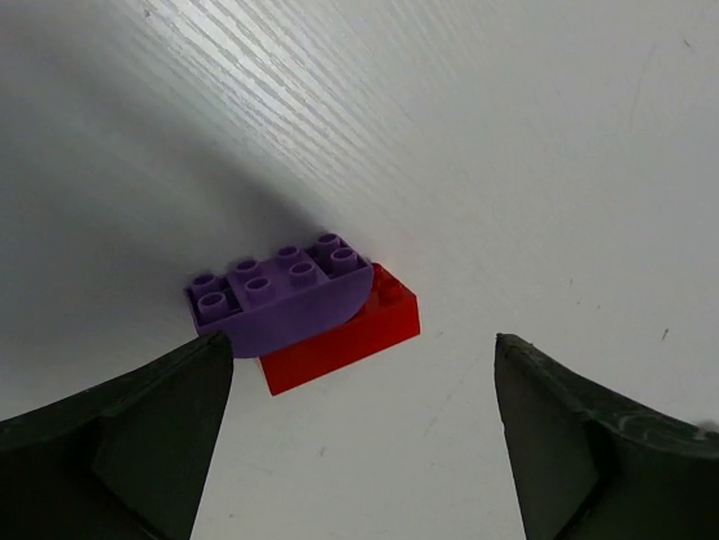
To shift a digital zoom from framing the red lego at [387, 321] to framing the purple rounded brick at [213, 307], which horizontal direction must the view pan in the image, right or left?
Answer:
Left
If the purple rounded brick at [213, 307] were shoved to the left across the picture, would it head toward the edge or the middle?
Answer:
The edge
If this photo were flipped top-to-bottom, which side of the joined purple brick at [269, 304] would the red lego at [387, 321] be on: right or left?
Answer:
Right
